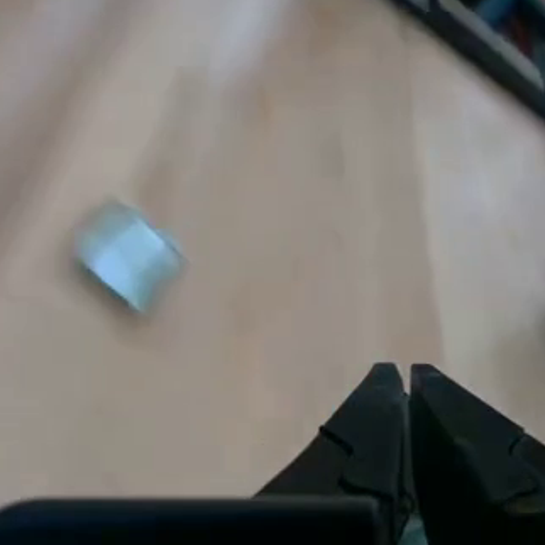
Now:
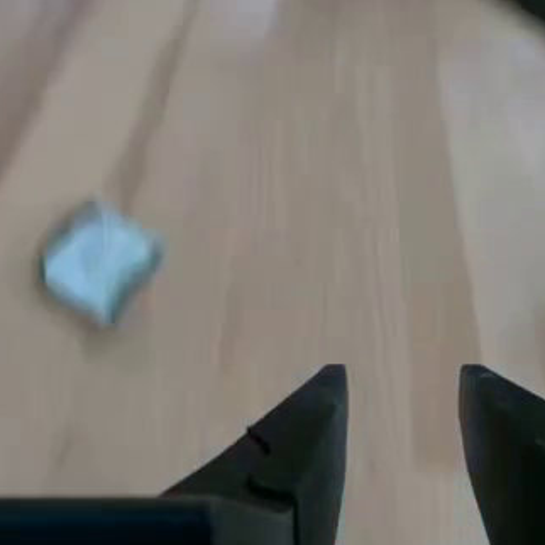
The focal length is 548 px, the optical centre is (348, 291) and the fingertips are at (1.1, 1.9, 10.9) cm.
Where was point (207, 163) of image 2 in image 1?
[216, 179]
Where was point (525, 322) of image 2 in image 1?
[485, 348]
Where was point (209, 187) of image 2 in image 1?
[218, 200]
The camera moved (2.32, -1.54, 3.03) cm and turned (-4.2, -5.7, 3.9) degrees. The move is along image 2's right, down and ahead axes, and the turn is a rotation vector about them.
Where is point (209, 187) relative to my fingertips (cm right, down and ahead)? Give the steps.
In image 1: (218, 200)
Lens distortion: small
Without the rotation = (218, 200) rotated by (4.2, 5.7, -3.9) degrees = (266, 168)
Disparity in x = 266 - 209 = 57 px
Pixels from centre = 266 - 348 = -82 px
Depth = (focal length * move right - pixels from centre * move ahead) / disparity = (548 * 2.32 - (-82) * 3.03) / 57 = (1271.36 - (-248.46)) / 57 = 1519.82 / 57 = 26.7 cm
Right of the camera = (x - centre x) * depth / focal length = (209 - 348) * 26.7 / 548 = -6.8 cm
Down from the camera = (y - centre y) * depth / focal length = (187 - 291) * 26.7 / 548 = -5.1 cm
From the fingertips = (right, down, depth) - fingertips = (-6.8, -5.1, 26.7) - (1.1, 1.9, 10.9) = (-7.9, -7.0, 15.8) cm
Would the fingertips close on that exact spot? no
